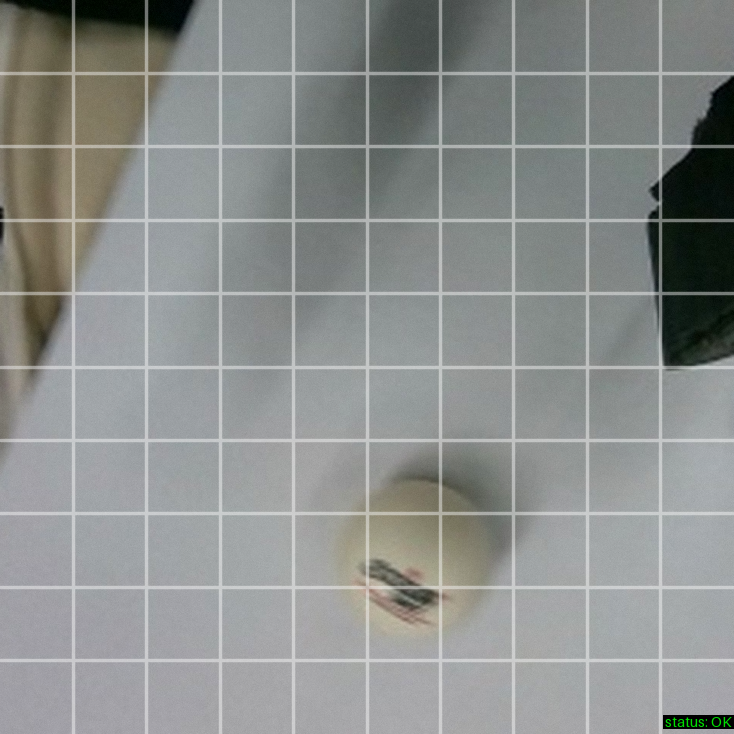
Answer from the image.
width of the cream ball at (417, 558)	0.039 meters
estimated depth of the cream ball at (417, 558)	0.156 meters
